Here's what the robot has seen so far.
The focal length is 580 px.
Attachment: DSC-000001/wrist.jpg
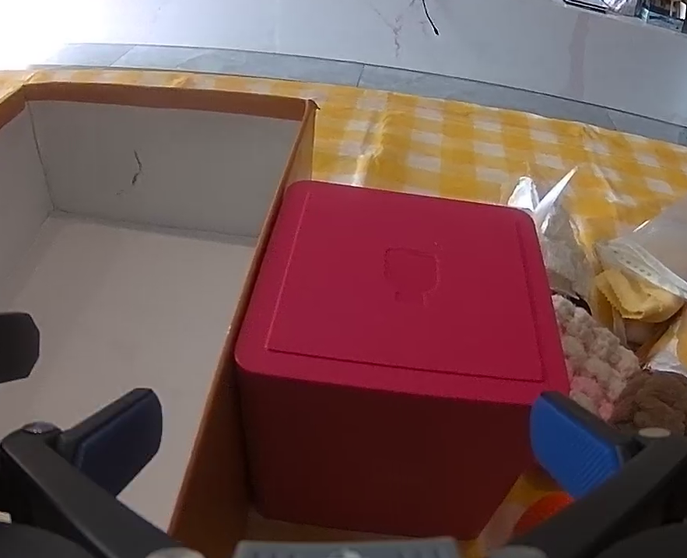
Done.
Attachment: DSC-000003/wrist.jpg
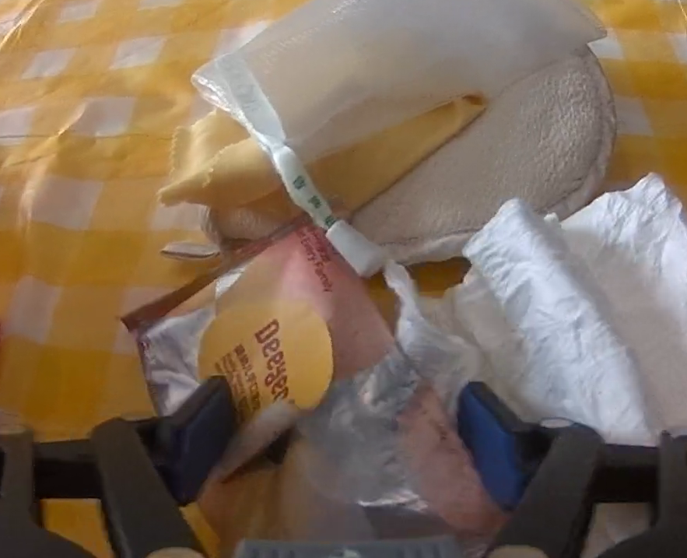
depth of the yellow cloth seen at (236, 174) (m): 0.17
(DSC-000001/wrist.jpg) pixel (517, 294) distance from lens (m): 0.22
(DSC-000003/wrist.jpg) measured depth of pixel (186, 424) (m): 0.10
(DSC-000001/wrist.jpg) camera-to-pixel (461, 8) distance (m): 1.52
